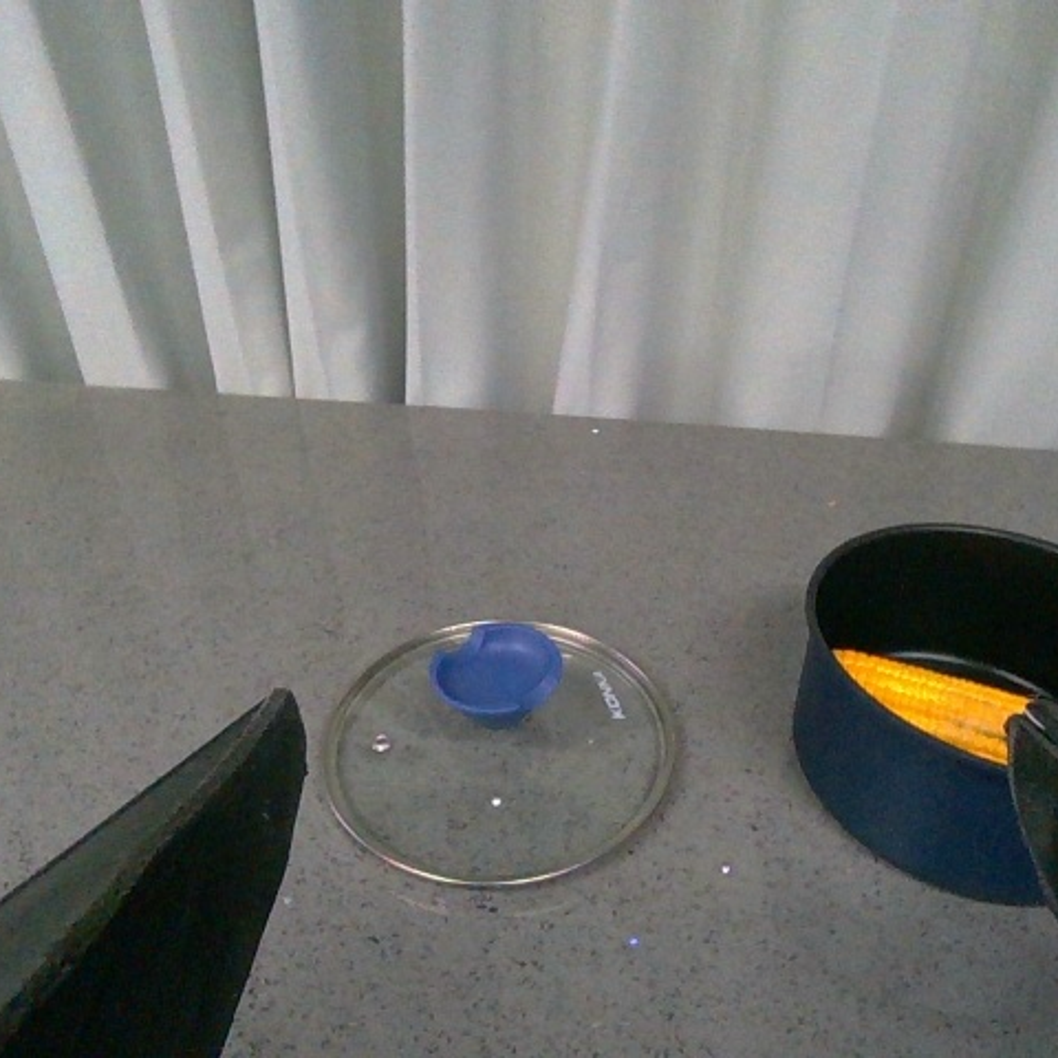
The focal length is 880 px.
camera to the lid seen at (503,787) distance pls
Use a full sentence. -> In camera coordinates, the lid seen at (503,787) has a depth of 0.40 m.
How long is the lid seen at (503,787)? Use a full sentence. -> The span of the lid seen at (503,787) along its longest direction is 0.17 m.
What is the direct line distance between the lid seen at (503,787) and the corn seen at (962,710)? Use a full sentence. -> The Euclidean distance from the lid seen at (503,787) to the corn seen at (962,710) measures 0.21 m.
To pick up the lid seen at (503,787), how wide is it across? Use a full sentence. -> The span of the lid seen at (503,787) from edge to edge is 0.12 m.
